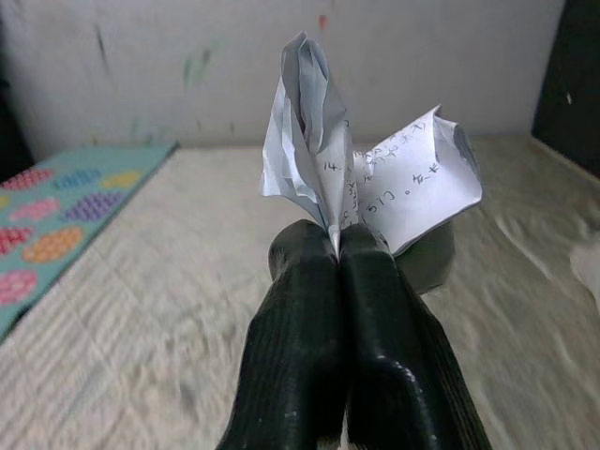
Input: Which one is closer to the lens, the point at <163, 188> or the point at <184, 434>, in this image?
Output: point at <184, 434>
Input: Which one is closer to the lens, the point at <420, 217> or the point at <129, 361>, in this image?
Output: point at <420, 217>
Input: Which one is closer to the lens, the point at <502, 225> or the point at <512, 185>, in this image?
Output: point at <502, 225>
Input: Depth to the point at <219, 245>, please. Report lengths in millimetres. A rough figure will do.
Output: 821
